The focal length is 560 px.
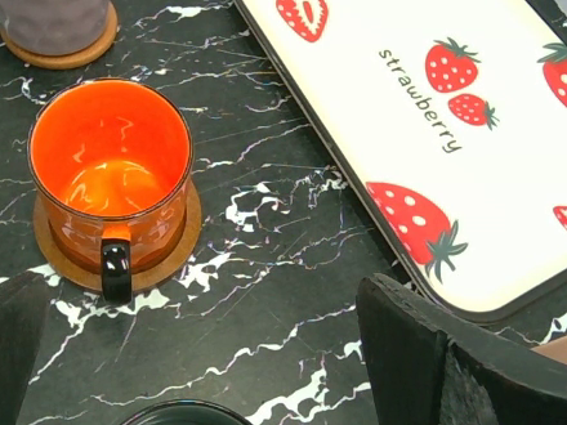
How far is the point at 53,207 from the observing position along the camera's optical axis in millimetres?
278

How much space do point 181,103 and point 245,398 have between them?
0.723ft

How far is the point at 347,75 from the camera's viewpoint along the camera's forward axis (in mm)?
466

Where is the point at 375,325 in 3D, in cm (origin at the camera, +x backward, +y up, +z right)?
(-13.6, -2.7, 2.2)

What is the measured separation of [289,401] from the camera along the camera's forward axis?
0.344 m

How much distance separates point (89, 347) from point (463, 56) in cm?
39.1

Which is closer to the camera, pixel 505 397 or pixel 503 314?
pixel 505 397

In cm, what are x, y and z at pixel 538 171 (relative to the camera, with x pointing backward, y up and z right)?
(-46.4, 3.2, 20.0)

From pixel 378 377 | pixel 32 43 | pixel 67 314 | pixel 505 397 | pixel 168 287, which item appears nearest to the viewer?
pixel 505 397

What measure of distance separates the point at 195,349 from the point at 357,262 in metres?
0.129

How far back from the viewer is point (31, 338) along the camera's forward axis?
134mm

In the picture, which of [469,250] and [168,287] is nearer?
[168,287]

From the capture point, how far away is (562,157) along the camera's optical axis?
476mm

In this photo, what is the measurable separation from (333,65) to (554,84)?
20.0 cm

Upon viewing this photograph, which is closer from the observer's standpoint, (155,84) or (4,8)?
(4,8)

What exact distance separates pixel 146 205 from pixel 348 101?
0.188 m

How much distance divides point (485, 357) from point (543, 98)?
1.536 ft

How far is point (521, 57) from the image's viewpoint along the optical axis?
0.518 metres

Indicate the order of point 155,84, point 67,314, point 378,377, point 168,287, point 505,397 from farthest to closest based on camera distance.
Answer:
point 155,84
point 168,287
point 67,314
point 378,377
point 505,397

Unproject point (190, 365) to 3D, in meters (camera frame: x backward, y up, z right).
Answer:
(-0.339, -0.094, -0.058)

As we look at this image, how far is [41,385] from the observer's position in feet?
1.030

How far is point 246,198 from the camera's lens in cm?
39.9

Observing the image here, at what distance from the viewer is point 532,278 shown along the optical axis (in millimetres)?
418
